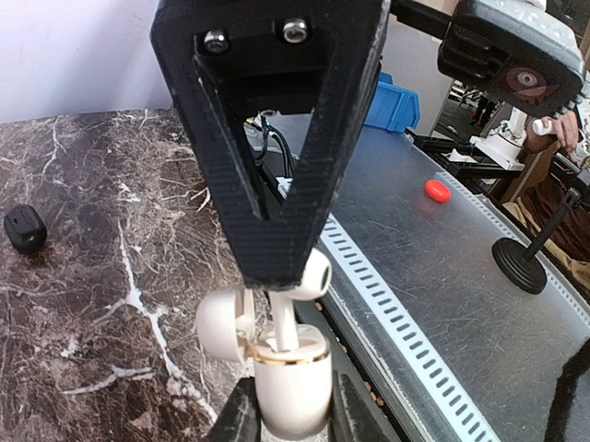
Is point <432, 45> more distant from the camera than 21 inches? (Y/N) Y
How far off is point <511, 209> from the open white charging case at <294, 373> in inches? 29.5
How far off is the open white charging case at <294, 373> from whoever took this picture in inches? 2.8
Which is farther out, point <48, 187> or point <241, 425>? point <48, 187>
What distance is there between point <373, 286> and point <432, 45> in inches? 43.3
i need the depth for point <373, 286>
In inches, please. 12.2
